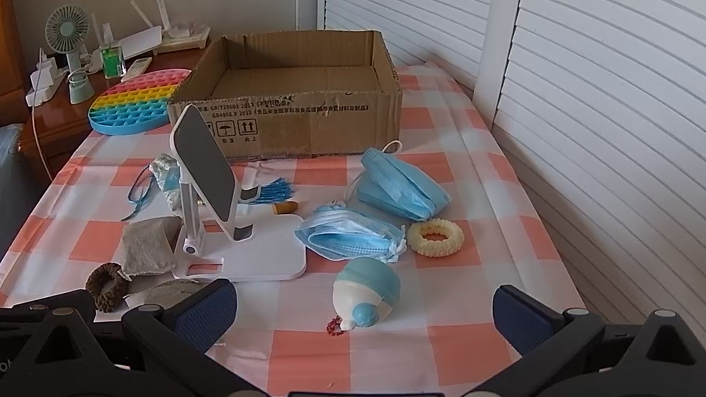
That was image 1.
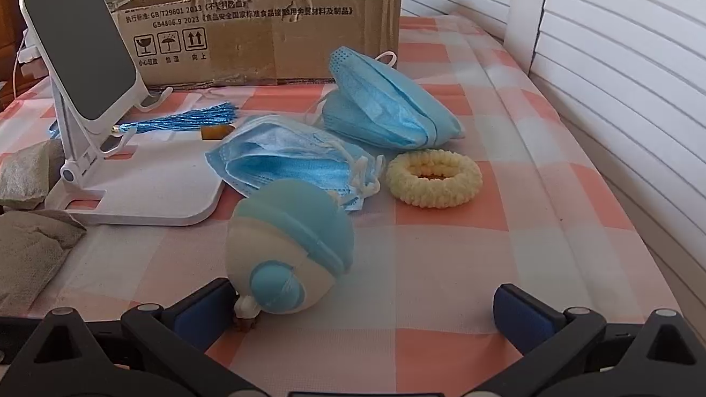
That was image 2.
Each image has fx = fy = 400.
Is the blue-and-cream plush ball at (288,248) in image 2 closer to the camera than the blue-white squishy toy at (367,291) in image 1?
yes
